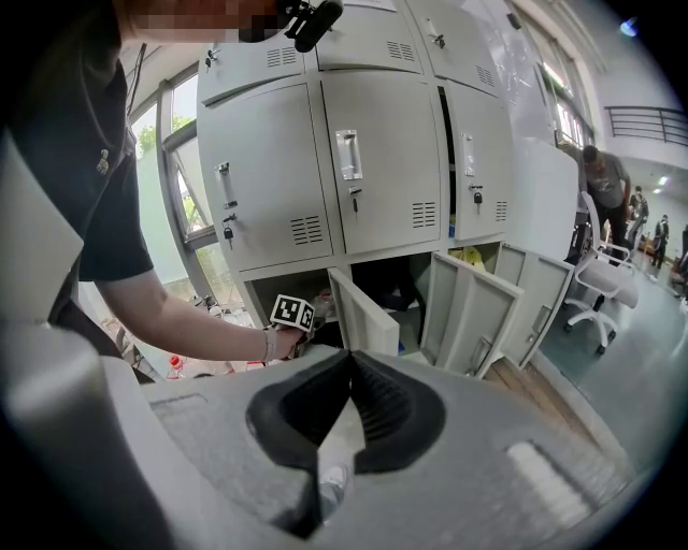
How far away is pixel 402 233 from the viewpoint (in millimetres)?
388

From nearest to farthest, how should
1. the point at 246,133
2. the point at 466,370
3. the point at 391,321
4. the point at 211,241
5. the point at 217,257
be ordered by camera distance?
the point at 391,321 < the point at 246,133 < the point at 466,370 < the point at 211,241 < the point at 217,257

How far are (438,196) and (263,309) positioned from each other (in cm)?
61.1

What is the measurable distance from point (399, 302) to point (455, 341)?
197mm

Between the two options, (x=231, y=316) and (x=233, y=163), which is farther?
(x=231, y=316)

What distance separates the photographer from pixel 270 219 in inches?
13.87

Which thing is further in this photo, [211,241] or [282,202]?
[211,241]

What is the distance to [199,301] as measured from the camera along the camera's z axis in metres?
1.012

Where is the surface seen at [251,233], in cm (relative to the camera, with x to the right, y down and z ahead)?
(-23.8, -9.0, 35.9)

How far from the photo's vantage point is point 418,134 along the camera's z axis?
297mm

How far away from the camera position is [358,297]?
0.906 ft

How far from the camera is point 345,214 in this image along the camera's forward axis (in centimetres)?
35.0

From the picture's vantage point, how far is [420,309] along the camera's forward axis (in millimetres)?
553

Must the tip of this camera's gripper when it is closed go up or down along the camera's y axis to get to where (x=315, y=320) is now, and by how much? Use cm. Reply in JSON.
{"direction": "down", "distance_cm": 9.1}

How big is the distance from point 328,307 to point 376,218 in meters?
0.357

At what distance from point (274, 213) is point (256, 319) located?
33.0 centimetres

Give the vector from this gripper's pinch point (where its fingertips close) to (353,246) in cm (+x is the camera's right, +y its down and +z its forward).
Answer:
(1.9, -11.0, 27.5)

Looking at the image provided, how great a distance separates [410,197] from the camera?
355 millimetres

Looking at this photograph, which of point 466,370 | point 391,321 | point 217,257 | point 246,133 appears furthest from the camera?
point 217,257

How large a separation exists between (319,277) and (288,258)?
468mm

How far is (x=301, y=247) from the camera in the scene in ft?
1.271

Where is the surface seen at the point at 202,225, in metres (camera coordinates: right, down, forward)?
(-1.198, -0.374, 1.049)

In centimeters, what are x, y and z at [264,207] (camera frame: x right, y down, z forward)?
(-19.3, -14.5, 34.0)

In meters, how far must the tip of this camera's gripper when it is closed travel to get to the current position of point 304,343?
0.338

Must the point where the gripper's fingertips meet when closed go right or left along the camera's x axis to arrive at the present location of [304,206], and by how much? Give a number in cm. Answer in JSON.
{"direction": "left", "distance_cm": 9.2}

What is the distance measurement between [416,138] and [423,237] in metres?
0.248

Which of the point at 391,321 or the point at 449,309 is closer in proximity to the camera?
the point at 391,321
